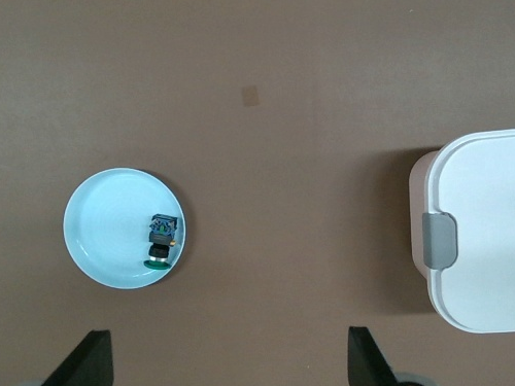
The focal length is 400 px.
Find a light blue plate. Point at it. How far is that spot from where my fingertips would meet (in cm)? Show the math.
Where the fingertips would meet: pixel (232, 335), depth ≈ 16.4 cm
Light blue plate: pixel (111, 208), depth ≈ 61.0 cm
Ahead = object depth - fingertip depth = 61.0 - 16.4 = 44.6 cm
Right of the fingertips ≈ -21.3 cm
Down from the fingertips ≈ -2.6 cm
Distance = √(ahead² + right² + down²) = √(44.6² + (-21.3)² + (-2.6)²) = 49.5 cm
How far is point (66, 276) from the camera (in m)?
0.624
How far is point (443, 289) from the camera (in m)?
0.461
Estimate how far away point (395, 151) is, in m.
0.599
